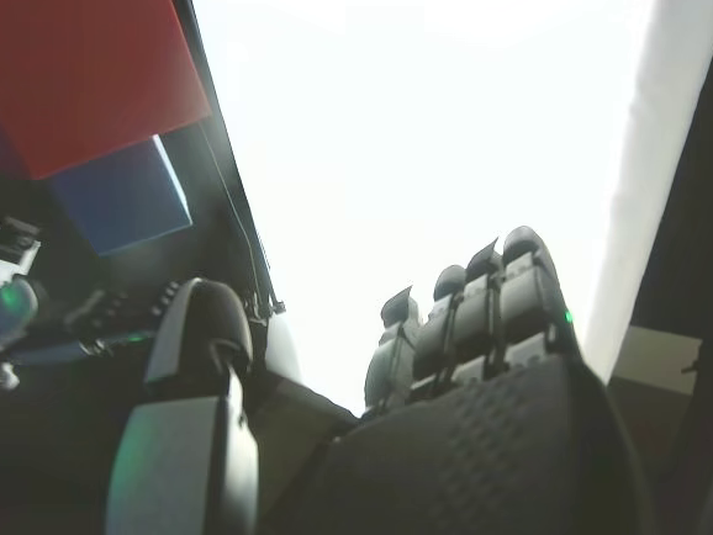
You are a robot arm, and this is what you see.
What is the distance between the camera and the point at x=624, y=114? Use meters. approximately 0.276 meters
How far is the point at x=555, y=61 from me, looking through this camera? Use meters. approximately 0.280 meters
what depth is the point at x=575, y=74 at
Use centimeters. approximately 27.8 centimeters
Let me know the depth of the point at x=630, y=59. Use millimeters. approximately 259 millimeters
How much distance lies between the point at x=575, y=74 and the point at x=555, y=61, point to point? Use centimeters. approximately 1.8 centimeters
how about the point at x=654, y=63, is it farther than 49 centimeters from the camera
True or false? false
